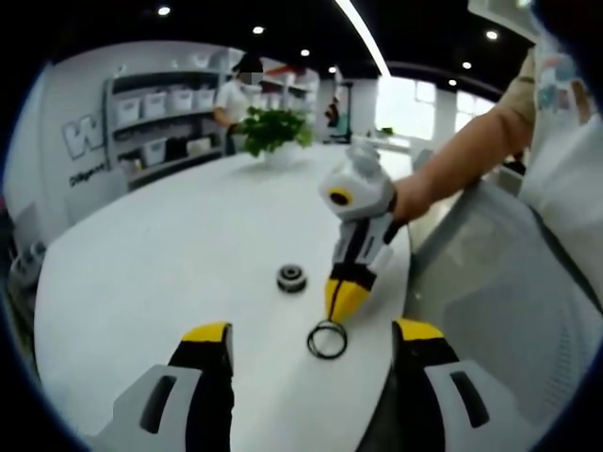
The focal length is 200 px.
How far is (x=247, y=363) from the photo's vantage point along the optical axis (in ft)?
0.583

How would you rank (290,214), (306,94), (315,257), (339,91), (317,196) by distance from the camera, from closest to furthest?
(315,257), (290,214), (317,196), (339,91), (306,94)

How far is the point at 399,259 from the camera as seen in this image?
335mm

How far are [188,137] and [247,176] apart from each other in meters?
2.216

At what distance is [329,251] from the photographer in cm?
35.4

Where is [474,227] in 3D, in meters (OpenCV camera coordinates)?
(0.247, -0.006, 0.222)

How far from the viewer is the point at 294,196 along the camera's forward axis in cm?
58.6

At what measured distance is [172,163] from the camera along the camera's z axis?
5.750 feet

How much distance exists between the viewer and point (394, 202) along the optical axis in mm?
225

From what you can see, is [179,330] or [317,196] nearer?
[179,330]

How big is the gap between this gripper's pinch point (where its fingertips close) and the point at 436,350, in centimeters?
7.5

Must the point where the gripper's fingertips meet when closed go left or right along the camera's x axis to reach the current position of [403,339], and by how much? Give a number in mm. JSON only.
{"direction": "right", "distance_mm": 44}

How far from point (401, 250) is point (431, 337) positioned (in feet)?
1.007

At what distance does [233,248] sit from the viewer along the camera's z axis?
0.361 meters

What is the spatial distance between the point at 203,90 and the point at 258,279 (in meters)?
2.446

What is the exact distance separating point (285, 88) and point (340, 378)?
12.614 ft

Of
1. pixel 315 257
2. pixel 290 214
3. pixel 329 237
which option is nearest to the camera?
pixel 315 257

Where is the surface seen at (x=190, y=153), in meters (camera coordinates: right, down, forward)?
(-1.415, -0.936, 1.991)

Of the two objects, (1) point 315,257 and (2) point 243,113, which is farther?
(2) point 243,113

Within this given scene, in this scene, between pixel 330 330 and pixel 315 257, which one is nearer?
pixel 330 330

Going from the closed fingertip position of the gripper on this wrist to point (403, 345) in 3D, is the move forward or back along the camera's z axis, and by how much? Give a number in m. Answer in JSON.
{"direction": "back", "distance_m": 0.040}

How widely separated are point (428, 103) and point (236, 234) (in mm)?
5488

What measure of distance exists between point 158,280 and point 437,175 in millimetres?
478

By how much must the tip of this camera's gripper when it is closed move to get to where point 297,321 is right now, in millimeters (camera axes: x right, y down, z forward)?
(-17, 53, 116)

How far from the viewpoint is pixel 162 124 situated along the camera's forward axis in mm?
1766

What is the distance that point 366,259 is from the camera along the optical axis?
0.671 ft

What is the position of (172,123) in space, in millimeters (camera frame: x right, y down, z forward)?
(-1753, -1396, 1883)
